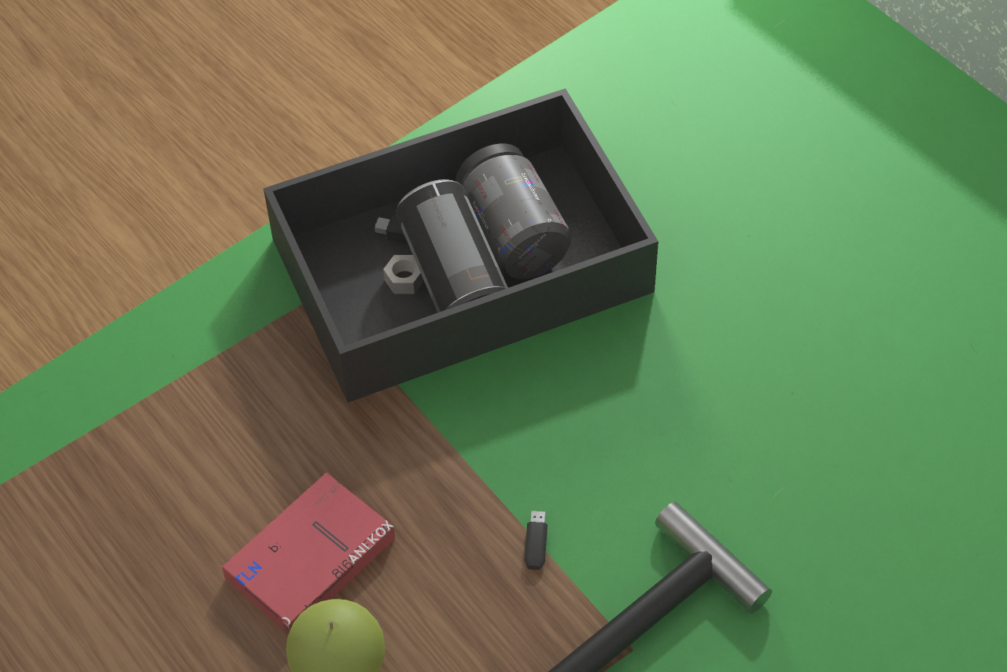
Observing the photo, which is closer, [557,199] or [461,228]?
[461,228]

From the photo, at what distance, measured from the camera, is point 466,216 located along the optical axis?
1.74 m

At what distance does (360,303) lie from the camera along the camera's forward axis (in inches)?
69.75

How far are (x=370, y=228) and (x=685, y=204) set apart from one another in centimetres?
29.8

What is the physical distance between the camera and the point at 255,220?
2820 mm

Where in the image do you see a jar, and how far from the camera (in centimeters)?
(514, 211), 173.7 centimeters

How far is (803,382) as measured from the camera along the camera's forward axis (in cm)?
171.7

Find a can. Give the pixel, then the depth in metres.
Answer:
(448, 244), 1.715 metres

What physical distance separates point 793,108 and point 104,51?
1.45 m

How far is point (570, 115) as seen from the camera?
1.81 meters

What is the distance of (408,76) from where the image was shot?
2.98m

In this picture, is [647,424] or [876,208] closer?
[647,424]

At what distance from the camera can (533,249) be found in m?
1.74

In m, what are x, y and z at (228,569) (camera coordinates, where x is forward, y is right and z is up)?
(1.594, -0.226, -0.191)

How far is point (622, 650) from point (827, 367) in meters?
0.34

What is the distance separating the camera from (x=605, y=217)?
1.82m

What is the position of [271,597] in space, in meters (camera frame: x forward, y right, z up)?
(1.578, -0.188, -0.212)

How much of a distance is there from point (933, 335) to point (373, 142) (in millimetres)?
1328
